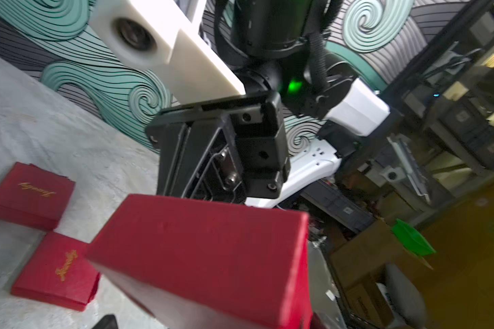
**Question:** Suppose the red box at <28, 201> moved straight down the image without any sideways drift. Would it end up in the right half of the frame? Return JSON.
**Answer:** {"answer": "no"}

**Question:** Panning which way, left or right, would carry the red box at <28, 201> out of view before it ever reaches the centre? Return JSON.
**Answer:** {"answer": "right"}

**Question:** Would you disagree or agree with calling it a mistake to say the green light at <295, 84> is right of the gripper from the camera's view? Return JSON.
**Answer:** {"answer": "disagree"}

**Question:** Suppose the picture is rotated 360 degrees. Which side of the gripper would the green light then be on, right or left? Return JSON.
**Answer:** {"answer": "right"}

